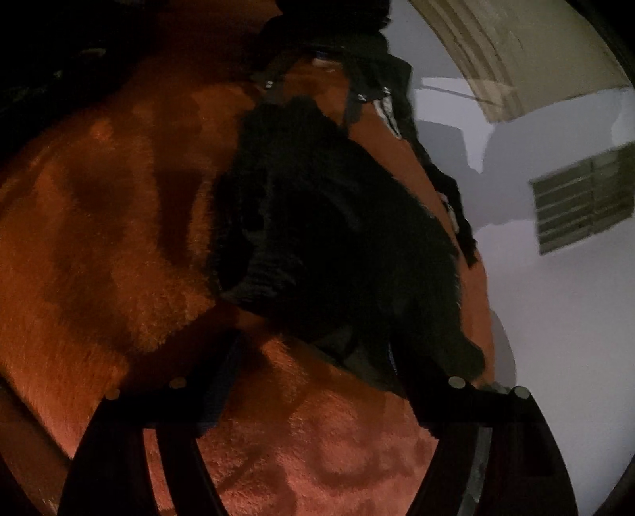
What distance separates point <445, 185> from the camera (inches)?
Depth: 30.6 in.
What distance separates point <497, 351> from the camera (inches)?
Depth: 33.7 in.
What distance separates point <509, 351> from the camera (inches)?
Depth: 31.8 in.
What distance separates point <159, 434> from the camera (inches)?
Depth: 1.8 in.
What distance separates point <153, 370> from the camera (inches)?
Depth: 2.9 in.
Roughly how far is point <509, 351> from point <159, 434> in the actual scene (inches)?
roughly 49.2 in
